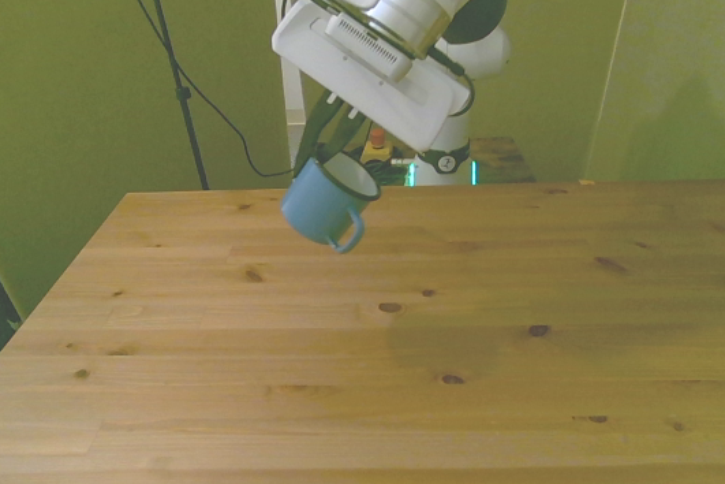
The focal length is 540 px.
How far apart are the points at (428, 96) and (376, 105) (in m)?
0.054
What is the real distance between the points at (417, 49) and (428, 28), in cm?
2.3
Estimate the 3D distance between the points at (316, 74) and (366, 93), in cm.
5.7
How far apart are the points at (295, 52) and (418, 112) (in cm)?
14.2
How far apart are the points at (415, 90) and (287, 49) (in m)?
0.140
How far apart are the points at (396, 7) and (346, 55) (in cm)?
7.1
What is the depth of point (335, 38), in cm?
55.2
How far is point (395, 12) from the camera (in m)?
0.513
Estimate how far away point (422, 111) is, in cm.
54.7
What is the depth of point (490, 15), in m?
0.619
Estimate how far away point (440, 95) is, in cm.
54.2
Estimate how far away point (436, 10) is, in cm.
51.9
